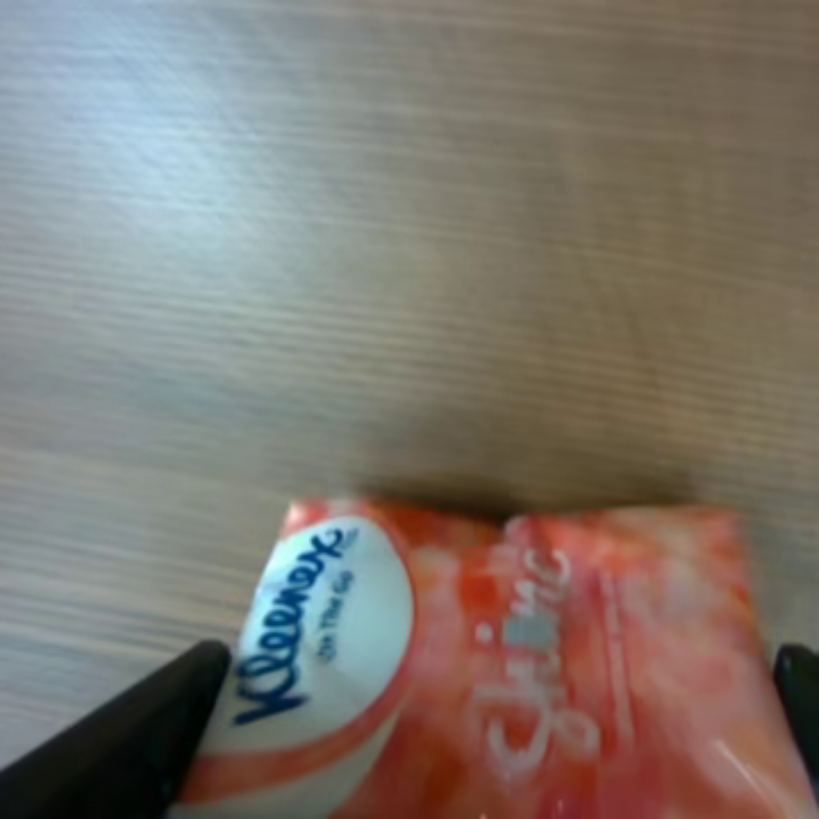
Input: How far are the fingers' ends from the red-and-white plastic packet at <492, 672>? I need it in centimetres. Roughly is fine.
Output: about 1 centimetre
